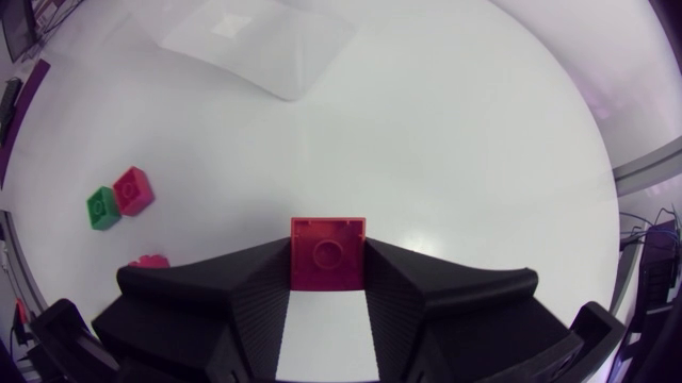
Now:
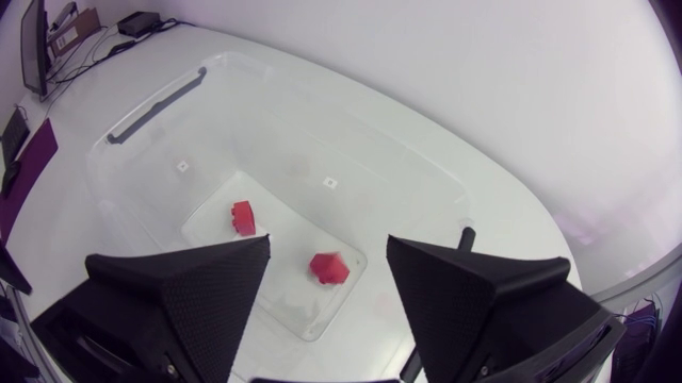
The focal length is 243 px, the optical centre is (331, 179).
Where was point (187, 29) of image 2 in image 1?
out of view
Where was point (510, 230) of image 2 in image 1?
[517, 49]
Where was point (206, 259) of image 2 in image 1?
on the gripper
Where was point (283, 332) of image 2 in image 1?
[255, 96]
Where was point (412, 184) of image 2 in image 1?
out of view
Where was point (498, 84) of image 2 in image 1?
out of view
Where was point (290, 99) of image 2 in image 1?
out of view
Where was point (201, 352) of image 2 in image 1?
on the gripper
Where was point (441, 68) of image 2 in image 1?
out of view
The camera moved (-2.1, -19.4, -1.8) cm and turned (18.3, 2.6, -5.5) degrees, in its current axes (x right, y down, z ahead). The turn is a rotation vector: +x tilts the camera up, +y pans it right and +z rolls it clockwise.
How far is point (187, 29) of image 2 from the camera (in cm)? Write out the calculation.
Match in image 1: out of view, so can't triangulate
Depth ≈ 58.0 cm
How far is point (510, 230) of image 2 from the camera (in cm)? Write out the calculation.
Match in image 1: (517, 49)
Lens distortion: too large to triangulate
Depth ≈ 36.8 cm
